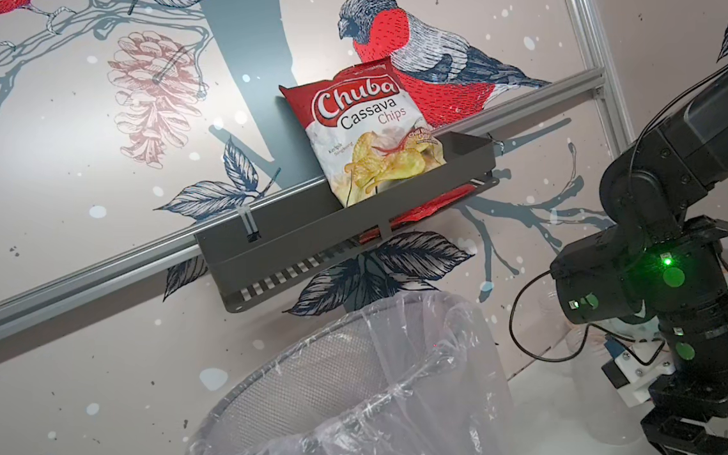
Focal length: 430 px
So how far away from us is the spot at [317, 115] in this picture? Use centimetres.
63.6
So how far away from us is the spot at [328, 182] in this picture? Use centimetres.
62.4
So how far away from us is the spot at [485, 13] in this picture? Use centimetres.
79.4
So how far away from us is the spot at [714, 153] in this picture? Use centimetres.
25.2
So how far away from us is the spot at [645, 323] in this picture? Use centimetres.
32.8
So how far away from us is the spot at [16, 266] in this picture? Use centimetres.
58.6
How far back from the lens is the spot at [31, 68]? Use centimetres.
60.7
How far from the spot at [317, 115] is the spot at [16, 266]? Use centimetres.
39.5
